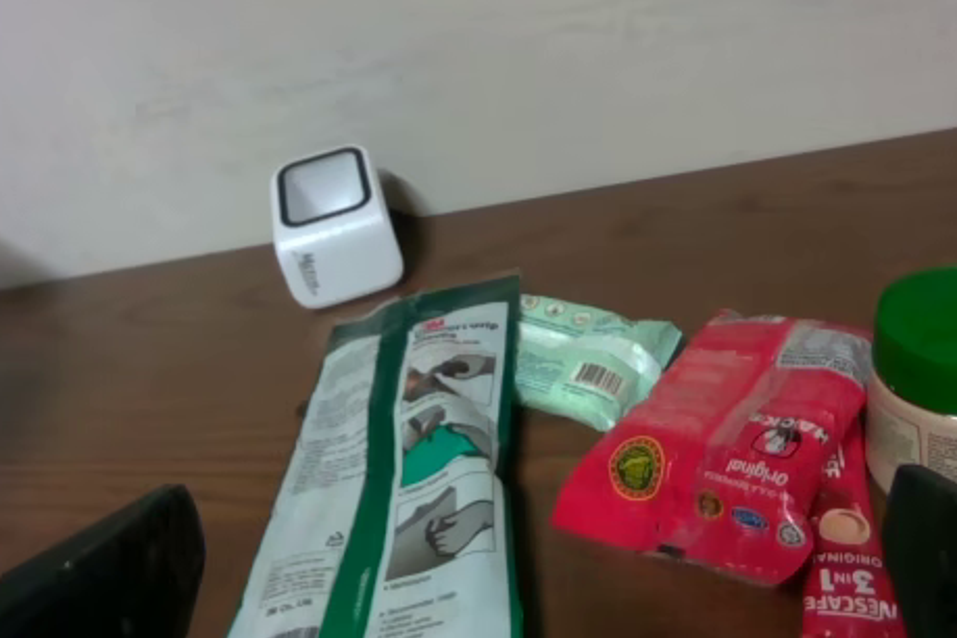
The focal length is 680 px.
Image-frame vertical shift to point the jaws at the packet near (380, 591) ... down
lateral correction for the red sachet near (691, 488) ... right
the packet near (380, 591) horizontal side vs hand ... left
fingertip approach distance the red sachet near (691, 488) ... 141 mm
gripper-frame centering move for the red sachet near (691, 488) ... 63 mm to the right, 113 mm down
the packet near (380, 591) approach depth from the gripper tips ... 125 mm
